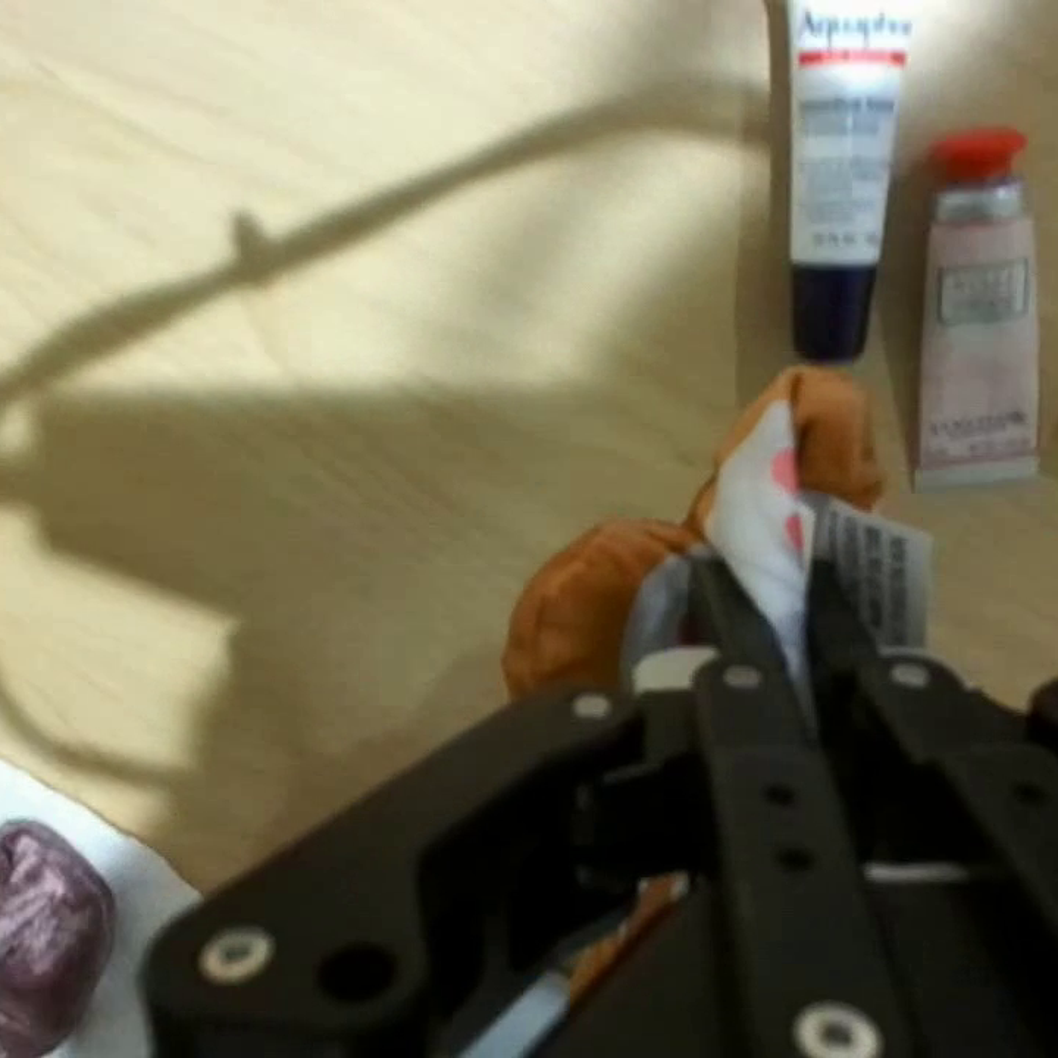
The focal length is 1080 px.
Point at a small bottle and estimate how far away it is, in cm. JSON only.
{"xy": [977, 438], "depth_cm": 24.5}
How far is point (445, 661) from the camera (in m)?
0.28
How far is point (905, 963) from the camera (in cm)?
8.4
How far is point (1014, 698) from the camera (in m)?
0.28
